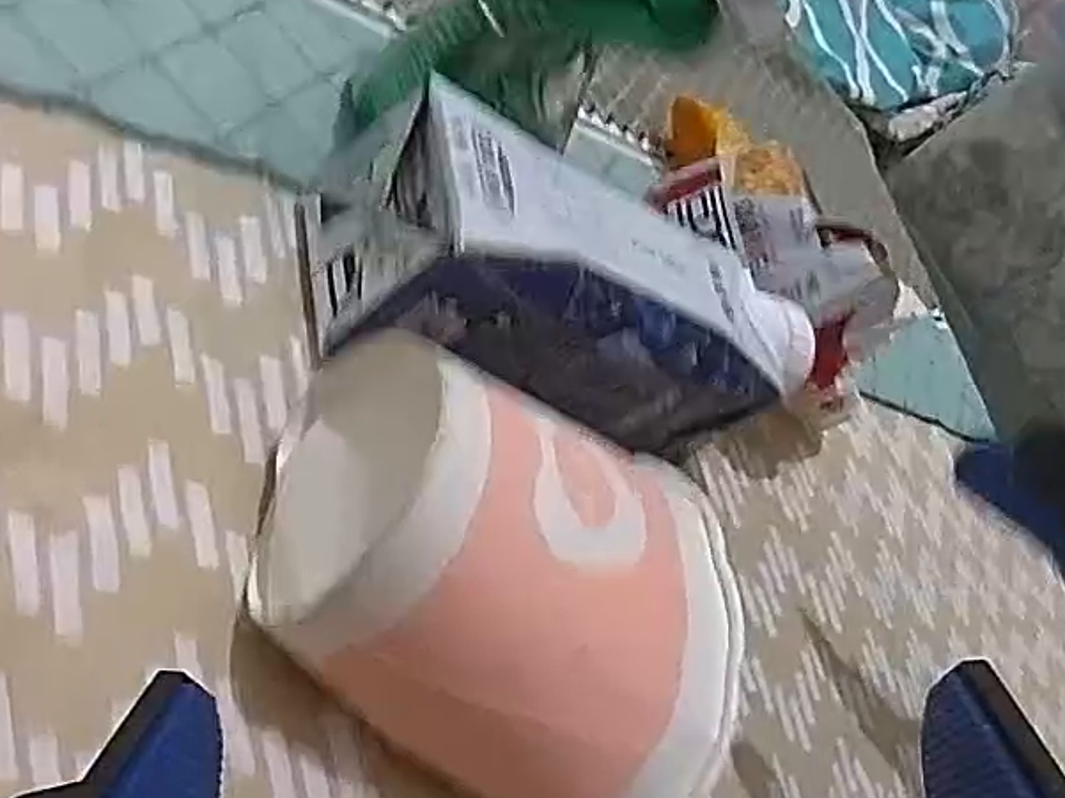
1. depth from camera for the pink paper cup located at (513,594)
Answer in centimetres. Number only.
17.0
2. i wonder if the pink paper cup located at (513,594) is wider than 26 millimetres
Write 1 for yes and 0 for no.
1
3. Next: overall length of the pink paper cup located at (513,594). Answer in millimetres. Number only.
93
